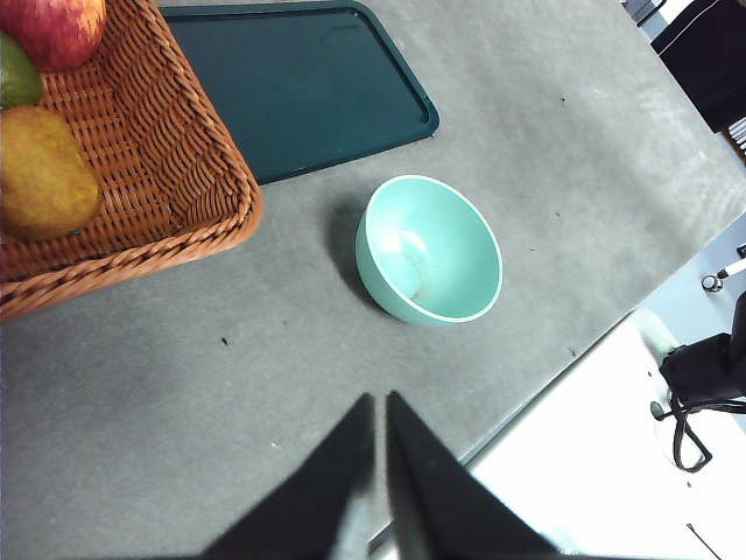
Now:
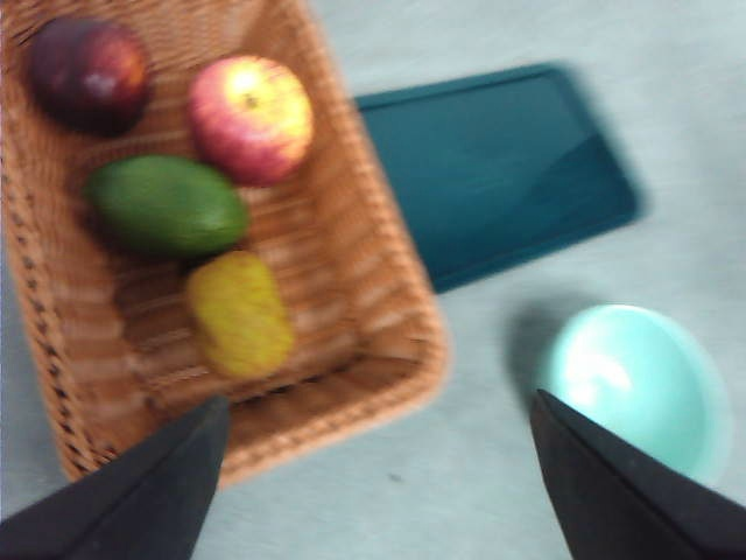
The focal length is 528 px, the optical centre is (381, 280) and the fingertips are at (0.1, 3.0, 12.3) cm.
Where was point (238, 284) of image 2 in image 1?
[32, 130]
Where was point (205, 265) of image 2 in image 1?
out of view
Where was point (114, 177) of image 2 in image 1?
out of view
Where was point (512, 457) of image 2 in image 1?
[335, 318]
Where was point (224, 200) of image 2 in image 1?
[10, 54]
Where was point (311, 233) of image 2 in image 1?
[116, 121]
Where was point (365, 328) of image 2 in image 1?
[178, 200]
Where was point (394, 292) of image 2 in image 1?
[203, 156]
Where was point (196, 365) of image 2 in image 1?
out of view
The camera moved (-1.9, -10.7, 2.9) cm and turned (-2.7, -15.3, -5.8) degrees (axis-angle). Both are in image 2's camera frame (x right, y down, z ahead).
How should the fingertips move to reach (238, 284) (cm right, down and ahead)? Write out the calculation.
In image 1: (32, 130)
Lens distortion: small
Corrected for the turn = (32, 130) rotated by (2.7, 15.3, 5.8) degrees = (220, 98)
Parallax in y = 98 - 284 = -186 px
Pixels from centre = 98 - 280 = -182 px
Depth = (focal length * move down - pixels from centre * move ahead) / parallax = (528 * (-10.7) - (-182) * 2.9) / (-186) = (-5649.6 - (-527.8)) / (-186) = -5121.8 / (-186) = 27.5 cm
Right of the camera = (x - centre x) * depth / focal length = (238 - 381) * 27.5 / 528 = -7.4 cm
Down from the camera = (y - centre y) * depth / focal length = (284 - 280) * 27.5 / 528 = 0.2 cm
From the fingertips = (right, down, depth) - fingertips = (-7.4, 0.2, 27.5) - (0.1, 3.0, 12.3) = (-7.5, -2.8, 15.2) cm
Is that point where the fingertips would close? no
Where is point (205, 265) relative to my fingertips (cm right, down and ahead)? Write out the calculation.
In image 1: out of view, so can't triangulate
Depth by eye ~ 29.3 cm
Right of the camera = (x - centre x) * depth / focal length = (205 - 381) * 29.3 / 528 = -9.8 cm
Down from the camera = (y - centre y) * depth / focal length = (265 - 280) * 29.3 / 528 = -0.8 cm
From the fingertips = (right, down, depth) - fingertips = (-9.8, -0.8, 29.3) - (0.1, 3.0, 12.3) = (-9.9, -3.8, 17.0) cm
Is that point where the fingertips would close? no
